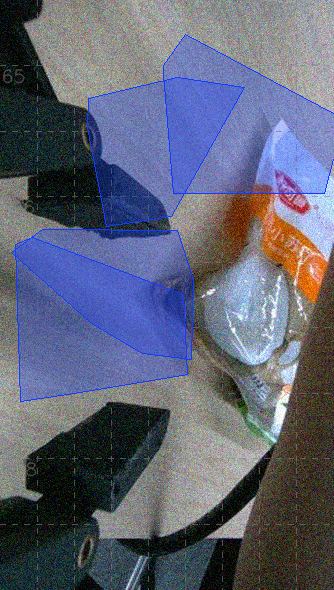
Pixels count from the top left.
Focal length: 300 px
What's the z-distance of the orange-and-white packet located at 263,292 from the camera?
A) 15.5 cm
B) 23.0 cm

B

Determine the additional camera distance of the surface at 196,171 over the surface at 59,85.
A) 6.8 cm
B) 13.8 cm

A

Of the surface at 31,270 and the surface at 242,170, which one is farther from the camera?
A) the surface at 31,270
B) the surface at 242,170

B

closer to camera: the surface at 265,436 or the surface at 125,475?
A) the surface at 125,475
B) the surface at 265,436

A

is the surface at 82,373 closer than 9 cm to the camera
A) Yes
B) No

B

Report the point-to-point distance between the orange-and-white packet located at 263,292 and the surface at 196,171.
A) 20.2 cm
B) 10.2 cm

B

